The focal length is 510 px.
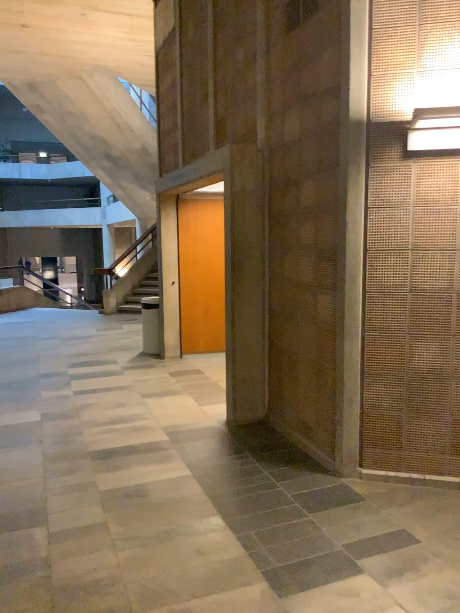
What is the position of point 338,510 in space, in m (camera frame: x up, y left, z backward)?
(-1.19, -0.61, -2.87)

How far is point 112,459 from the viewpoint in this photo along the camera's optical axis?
11.6 feet

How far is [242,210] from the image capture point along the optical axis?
4.03 metres

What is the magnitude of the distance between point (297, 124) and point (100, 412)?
9.47 ft

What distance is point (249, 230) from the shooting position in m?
4.03

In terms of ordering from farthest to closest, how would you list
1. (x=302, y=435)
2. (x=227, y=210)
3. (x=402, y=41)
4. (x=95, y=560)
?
(x=227, y=210) → (x=302, y=435) → (x=402, y=41) → (x=95, y=560)

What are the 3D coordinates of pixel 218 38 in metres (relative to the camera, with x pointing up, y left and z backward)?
(2.48, 0.10, -4.83)

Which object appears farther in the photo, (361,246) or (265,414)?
(265,414)

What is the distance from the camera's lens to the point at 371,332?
316 centimetres

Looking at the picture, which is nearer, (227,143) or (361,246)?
(361,246)

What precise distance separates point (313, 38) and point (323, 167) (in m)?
0.83

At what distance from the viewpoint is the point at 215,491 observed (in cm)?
310

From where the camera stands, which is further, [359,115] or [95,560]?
[359,115]

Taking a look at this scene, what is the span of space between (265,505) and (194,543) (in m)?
0.54

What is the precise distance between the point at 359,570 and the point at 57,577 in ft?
4.54

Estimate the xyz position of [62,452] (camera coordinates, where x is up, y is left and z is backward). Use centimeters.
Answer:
(-109, 119, -364)

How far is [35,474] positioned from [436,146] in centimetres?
320

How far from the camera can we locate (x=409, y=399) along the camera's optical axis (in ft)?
10.3

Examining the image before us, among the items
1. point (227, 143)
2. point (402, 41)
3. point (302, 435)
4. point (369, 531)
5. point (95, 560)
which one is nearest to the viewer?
point (95, 560)

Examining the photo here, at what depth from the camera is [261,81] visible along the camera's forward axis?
159 inches

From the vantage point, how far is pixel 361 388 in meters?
3.20

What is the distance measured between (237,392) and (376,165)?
212cm

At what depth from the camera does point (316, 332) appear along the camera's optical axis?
11.5 ft
